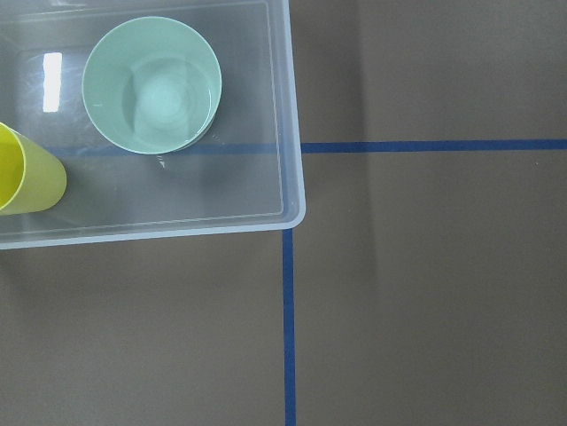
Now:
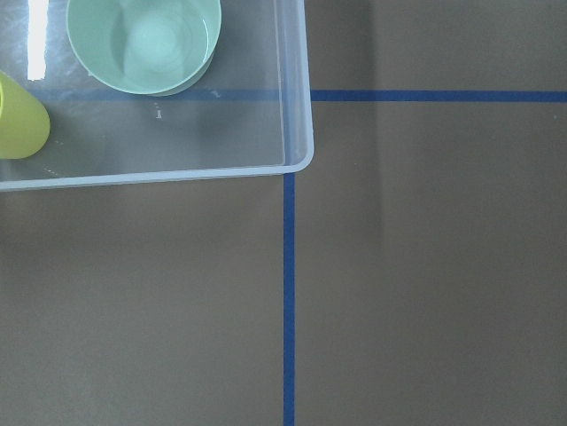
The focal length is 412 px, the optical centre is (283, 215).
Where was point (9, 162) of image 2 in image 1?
[29, 214]
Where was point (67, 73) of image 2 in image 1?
[82, 131]
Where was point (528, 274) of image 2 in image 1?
[517, 313]
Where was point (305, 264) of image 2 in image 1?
[303, 306]
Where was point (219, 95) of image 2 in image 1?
[221, 149]
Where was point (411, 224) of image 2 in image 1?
[403, 266]
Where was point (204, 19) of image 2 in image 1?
[207, 80]
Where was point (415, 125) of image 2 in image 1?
[404, 174]
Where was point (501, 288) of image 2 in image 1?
[492, 327]
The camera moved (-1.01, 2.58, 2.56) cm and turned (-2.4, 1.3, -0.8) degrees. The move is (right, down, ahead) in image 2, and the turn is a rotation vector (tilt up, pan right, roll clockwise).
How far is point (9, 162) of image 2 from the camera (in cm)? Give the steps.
Same point in image 1: (29, 214)
Lens distortion: small
Without the rotation = (29, 214) rotated by (2.4, -1.3, 0.8) degrees = (16, 193)
Disparity in y = 193 − 162 = 31 px
Pixels from centre = 193 − 215 = -22 px
Depth = (focal length × move down − pixels from centre × move ahead) ÷ disparity = (412 × 2.58 − (-22) × 2.56) ÷ 31 = (1062.96 − (-56.32)) ÷ 31 = 1119.28 ÷ 31 = 36.1 cm
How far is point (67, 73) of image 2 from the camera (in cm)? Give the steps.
Same point in image 1: (82, 131)
Lens distortion: small
Without the rotation = (82, 131) rotated by (2.4, -1.3, 0.8) degrees = (70, 109)
Disparity in y = 109 − 73 = 36 px
Pixels from centre = 109 − 215 = -106 px
Depth = (focal length × move down − pixels from centre × move ahead) ÷ disparity = (412 × 2.58 − (-106) × 2.56) ÷ 36 = (1062.96 − (-271.36)) ÷ 36 = 1334.32 ÷ 36 = 37.1 cm
